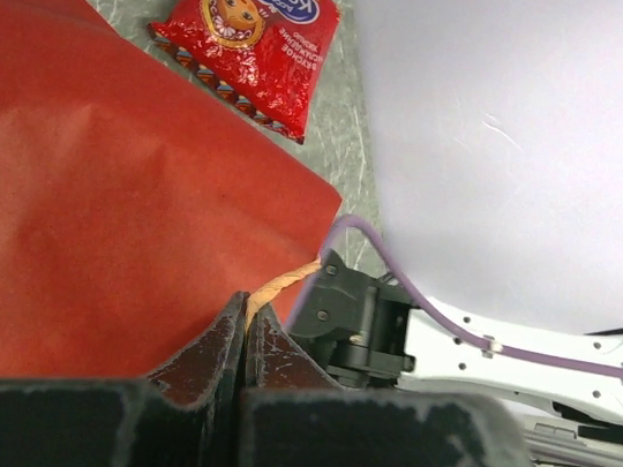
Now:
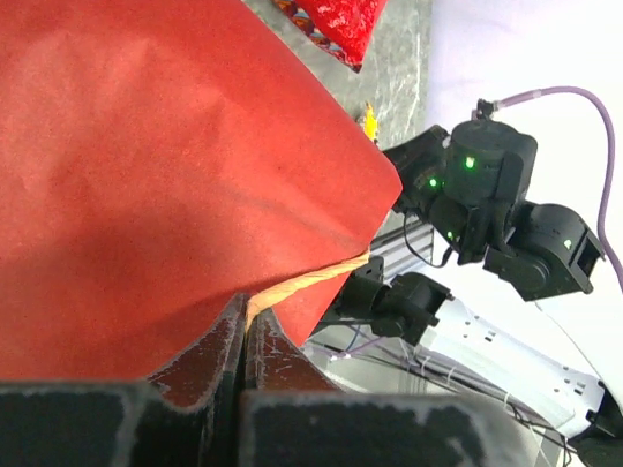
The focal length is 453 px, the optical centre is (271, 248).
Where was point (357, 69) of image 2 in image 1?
[300, 141]
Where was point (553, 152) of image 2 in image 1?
[495, 193]
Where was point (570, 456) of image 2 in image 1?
out of view
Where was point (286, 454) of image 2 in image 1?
on the gripper
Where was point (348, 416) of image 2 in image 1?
on the gripper
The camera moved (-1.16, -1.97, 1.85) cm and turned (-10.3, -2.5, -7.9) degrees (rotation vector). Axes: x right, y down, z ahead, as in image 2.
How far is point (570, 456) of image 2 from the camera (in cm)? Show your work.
In image 1: out of view, so can't triangulate
Estimated depth ≈ 76.0 cm
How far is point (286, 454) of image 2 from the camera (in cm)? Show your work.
In image 1: it moves with the camera, so can't triangulate
Estimated depth ≈ 3.1 cm
